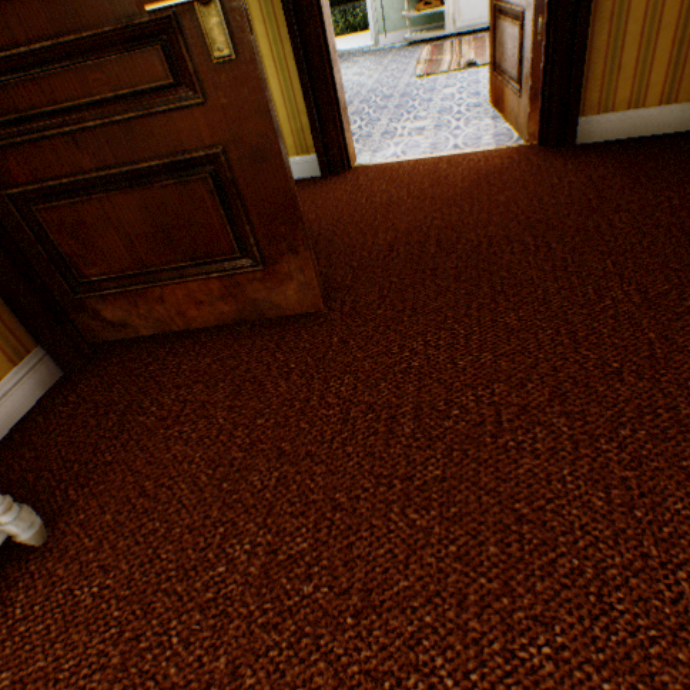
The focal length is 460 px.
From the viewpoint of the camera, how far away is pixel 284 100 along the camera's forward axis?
10.1ft

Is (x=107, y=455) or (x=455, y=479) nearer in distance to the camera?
(x=455, y=479)

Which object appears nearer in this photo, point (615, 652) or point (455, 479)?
point (615, 652)

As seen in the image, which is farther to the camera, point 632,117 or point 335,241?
point 632,117

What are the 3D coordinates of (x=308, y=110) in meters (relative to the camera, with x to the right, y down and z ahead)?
(-0.24, -1.54, 3.02)

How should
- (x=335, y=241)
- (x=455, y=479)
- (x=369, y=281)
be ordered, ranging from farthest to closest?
1. (x=335, y=241)
2. (x=369, y=281)
3. (x=455, y=479)

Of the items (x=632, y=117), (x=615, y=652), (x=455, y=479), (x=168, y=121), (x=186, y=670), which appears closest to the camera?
(x=615, y=652)

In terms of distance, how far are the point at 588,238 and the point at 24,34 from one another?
218 centimetres

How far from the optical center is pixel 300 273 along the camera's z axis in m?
1.88

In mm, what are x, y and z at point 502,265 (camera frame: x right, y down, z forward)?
(689, -345, 1984)

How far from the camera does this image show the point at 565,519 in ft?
3.57

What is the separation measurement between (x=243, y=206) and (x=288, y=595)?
1.30 m

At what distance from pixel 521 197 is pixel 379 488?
74.6 inches

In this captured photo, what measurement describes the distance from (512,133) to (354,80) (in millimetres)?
3524

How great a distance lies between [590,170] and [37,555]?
119 inches

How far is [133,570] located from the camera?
47.7 inches

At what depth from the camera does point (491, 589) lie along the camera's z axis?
1.00 metres

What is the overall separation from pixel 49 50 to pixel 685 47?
3018mm

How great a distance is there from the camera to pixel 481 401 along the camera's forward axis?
4.67 ft

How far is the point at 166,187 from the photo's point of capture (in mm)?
1667

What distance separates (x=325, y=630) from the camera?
101 centimetres

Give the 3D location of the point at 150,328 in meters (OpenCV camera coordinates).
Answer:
(-0.89, -0.07, 2.10)

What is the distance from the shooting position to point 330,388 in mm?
1604
